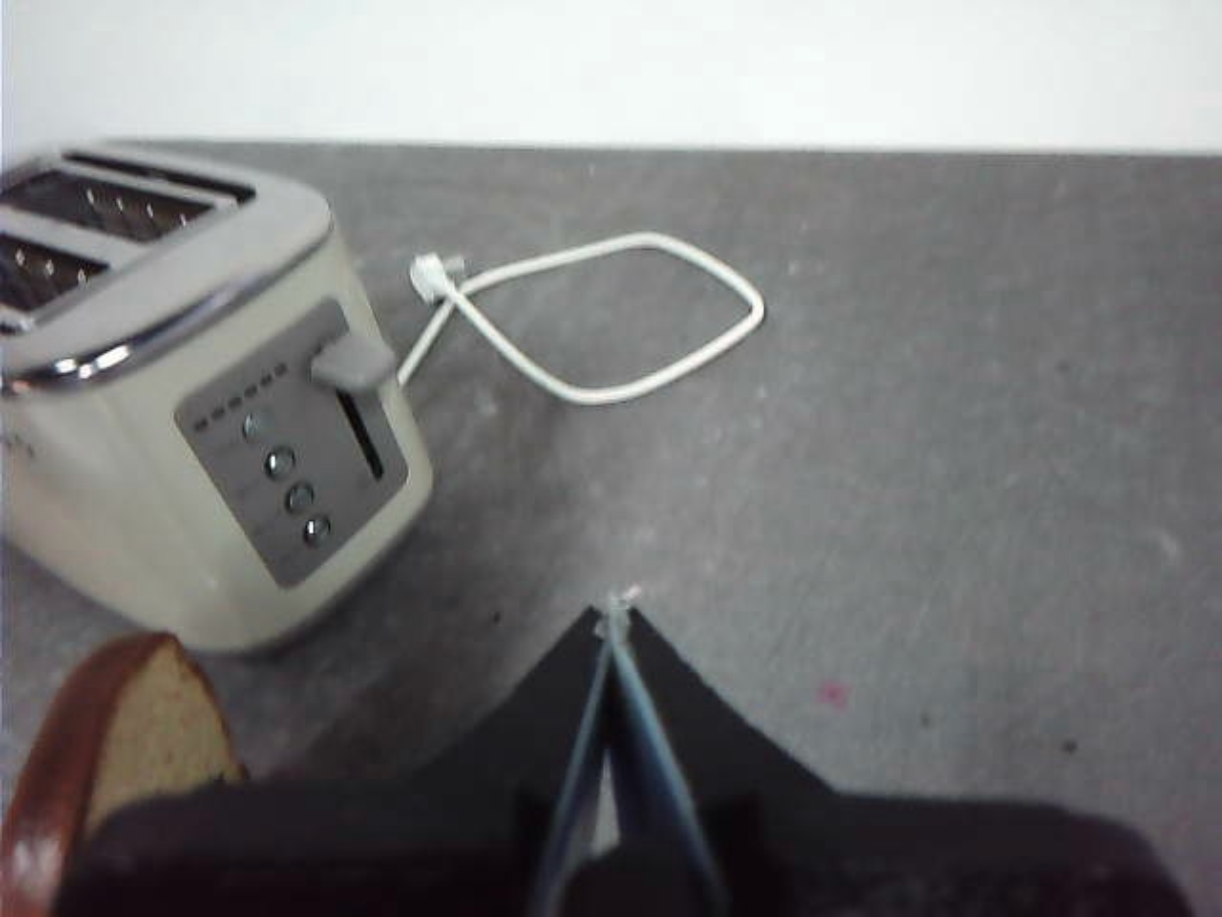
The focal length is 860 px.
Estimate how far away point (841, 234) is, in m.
0.627
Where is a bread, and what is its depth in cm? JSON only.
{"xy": [134, 726], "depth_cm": 22.2}
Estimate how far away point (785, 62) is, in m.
0.692
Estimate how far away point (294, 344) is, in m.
0.342
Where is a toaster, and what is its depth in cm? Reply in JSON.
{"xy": [218, 459], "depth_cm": 32.8}
